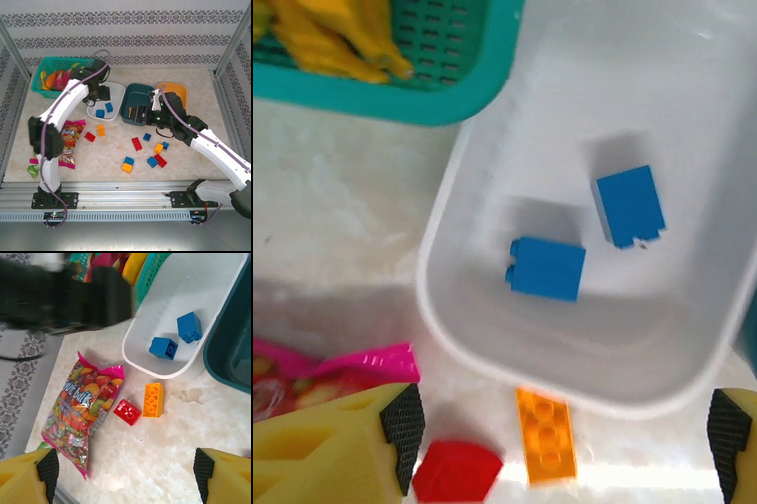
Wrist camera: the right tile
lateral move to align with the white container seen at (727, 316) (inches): right 3.3
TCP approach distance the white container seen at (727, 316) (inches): 4.3
